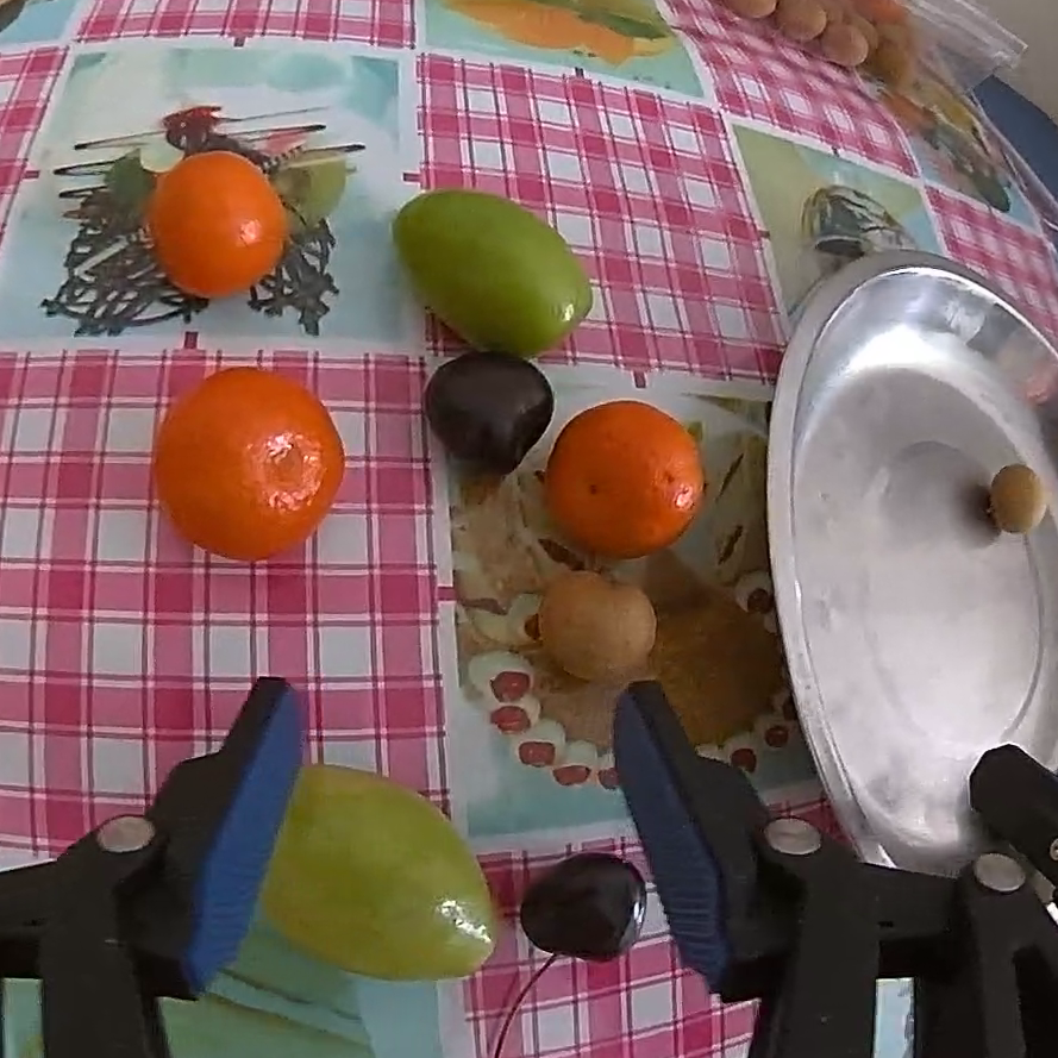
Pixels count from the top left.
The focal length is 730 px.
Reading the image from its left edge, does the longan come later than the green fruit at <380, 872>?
yes
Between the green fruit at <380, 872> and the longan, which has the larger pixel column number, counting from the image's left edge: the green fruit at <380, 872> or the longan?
the longan
